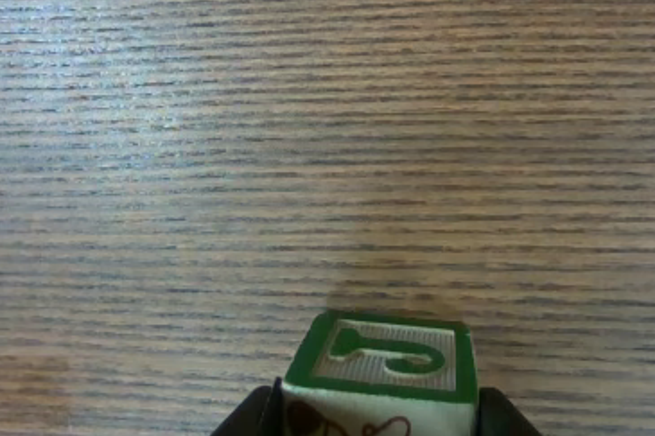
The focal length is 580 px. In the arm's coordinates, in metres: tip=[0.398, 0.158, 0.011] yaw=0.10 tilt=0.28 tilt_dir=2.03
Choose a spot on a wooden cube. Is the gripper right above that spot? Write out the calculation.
Wooden cube: pixel (383, 417)
Going straight down, the gripper lands at: (377, 414)
Offset right in the picture ≈ 0.001 m
Offset up in the picture ≈ 0.005 m
Picture right, in the arm's axes = (cos(yaw), sin(yaw)) = (cos(0.10), sin(0.10)) = (0.995, 0.100)
Picture up, in the arm's axes = (-sin(yaw), cos(yaw)) = (-0.100, 0.995)
Move = offset right · picture right + offset up · picture up = 0.001 · (0.995, 0.100) + 0.005 · (-0.100, 0.995) = (0.000, 0.005) m
Target = tip + move = (0.398, 0.158) + (0.000, 0.005) = (0.398, 0.163) m
Length of the move = √(0.000² + 0.005²) = 0.005 m
Lined up (within 0.02 m)? 0.005 < 0.02, so yes
